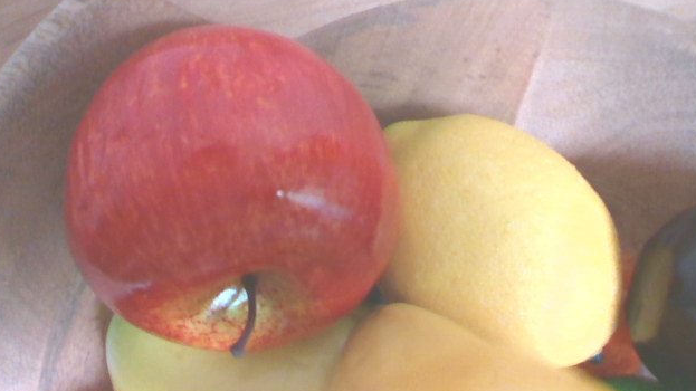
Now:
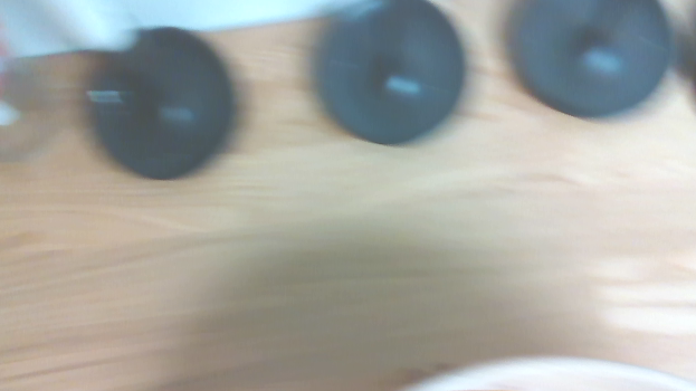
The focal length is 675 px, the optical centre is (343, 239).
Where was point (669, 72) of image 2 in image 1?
out of view
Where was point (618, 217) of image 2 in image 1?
out of view
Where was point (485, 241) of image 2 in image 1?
out of view
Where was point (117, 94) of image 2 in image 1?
out of view
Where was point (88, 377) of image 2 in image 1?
out of view
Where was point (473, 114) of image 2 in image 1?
out of view
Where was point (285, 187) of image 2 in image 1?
out of view
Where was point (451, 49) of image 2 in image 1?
out of view
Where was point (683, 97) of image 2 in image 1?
out of view
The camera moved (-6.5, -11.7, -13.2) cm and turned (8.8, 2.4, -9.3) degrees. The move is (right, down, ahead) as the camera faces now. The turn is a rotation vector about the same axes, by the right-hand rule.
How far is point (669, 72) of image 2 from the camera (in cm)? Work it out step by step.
Match in image 1: out of view, so can't triangulate
Estimated depth ≈ 39.8 cm
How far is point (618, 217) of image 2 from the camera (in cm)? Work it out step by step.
Match in image 1: out of view, so can't triangulate
Estimated depth ≈ 40.0 cm
